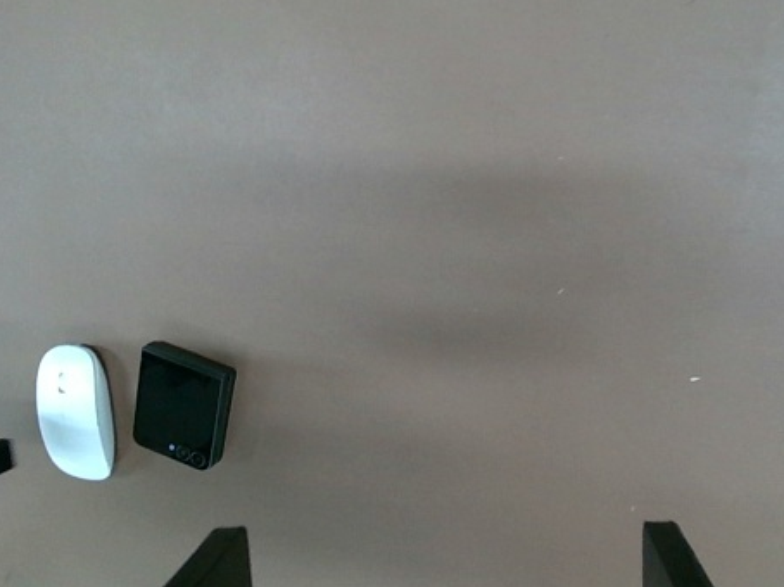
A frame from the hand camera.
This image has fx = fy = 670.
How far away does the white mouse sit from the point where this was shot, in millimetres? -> 513 mm
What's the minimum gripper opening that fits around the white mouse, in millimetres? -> 59 mm
